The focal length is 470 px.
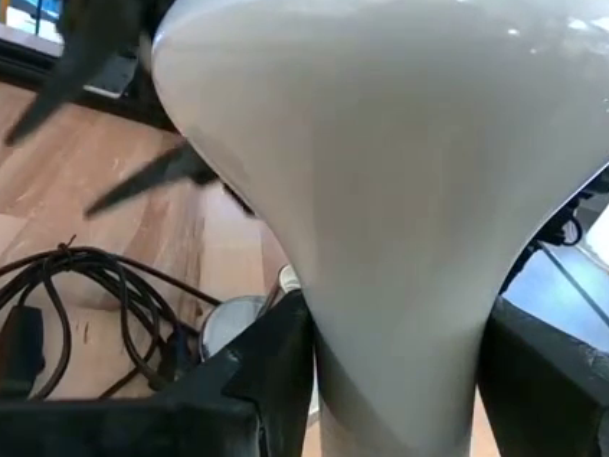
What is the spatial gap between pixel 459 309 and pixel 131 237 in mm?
342

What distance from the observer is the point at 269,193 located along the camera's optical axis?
75 millimetres

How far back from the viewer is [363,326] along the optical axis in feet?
0.26

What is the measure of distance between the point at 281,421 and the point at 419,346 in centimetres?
2.6

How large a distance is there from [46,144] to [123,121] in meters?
0.10

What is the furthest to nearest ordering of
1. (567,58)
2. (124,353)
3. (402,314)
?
(124,353) > (402,314) > (567,58)

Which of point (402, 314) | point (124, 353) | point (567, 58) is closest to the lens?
point (567, 58)

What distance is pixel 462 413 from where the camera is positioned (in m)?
0.09

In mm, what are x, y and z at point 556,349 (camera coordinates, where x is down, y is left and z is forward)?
(19, -40, 70)

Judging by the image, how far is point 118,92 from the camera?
54.2cm

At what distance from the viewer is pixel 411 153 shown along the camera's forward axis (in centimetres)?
6.3

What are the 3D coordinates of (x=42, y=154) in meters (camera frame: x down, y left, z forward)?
(-0.065, 0.229, 0.425)

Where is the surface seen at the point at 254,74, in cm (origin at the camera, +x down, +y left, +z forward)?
(-2.1, 0.7, 6.3)

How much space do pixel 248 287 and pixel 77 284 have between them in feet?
0.40

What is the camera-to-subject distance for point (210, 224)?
434mm

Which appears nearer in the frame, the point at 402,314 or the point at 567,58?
the point at 567,58

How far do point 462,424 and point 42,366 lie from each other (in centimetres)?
24.6

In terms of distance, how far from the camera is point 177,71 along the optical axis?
7.0cm

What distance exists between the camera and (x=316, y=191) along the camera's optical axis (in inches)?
2.75

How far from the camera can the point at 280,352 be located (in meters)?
0.07

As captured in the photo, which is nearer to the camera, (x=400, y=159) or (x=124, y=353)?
(x=400, y=159)

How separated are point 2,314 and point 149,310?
0.267 feet
